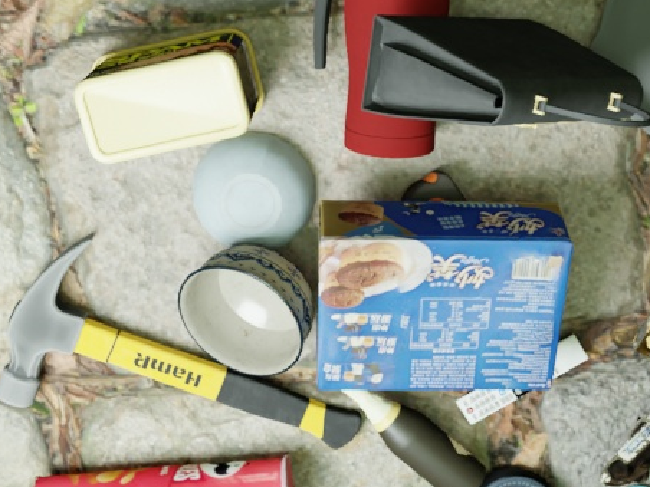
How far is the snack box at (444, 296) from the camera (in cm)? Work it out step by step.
Opposite edges: (317, 293), (567, 293)
Physical size: about 21.0 cm
Apparent size = 567 - 317 = 250 px
Focal length: about 1320 px
Distance = focal length * physical size / apparent size = 1320 * 21.0 / 250 = 110.9 cm
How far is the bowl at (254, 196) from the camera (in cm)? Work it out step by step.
Opposite edges: (191, 189), (316, 189)
Physical size: about 10.6 cm
Apparent size = 316 - 191 = 125 px
Distance = focal length * physical size / apparent size = 1320 * 10.6 / 125 = 111.9 cm
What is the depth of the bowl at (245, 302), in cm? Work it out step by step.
Opposite edges: (177, 307), (312, 307)
Physical size: about 11.4 cm
Apparent size = 312 - 177 = 135 px
Distance = focal length * physical size / apparent size = 1320 * 11.4 / 135 = 111.5 cm
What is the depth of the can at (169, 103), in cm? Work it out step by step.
Opposite edges: (77, 115), (259, 76)
Physical size: about 14.8 cm
Apparent size = sqrt((259 - 77)^2 + (115 - 76)^2) = 186 px
Distance = focal length * physical size / apparent size = 1320 * 14.8 / 186 = 105.0 cm
